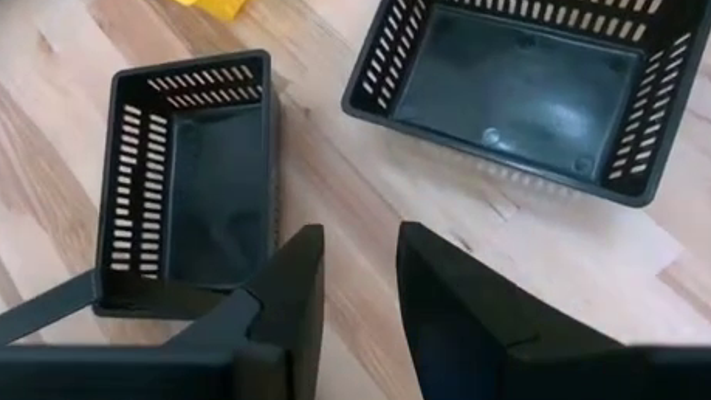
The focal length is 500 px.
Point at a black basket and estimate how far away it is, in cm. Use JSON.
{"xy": [530, 61], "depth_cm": 30.4}
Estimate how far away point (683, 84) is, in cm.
22.8
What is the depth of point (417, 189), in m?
0.309
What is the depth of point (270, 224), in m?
0.301
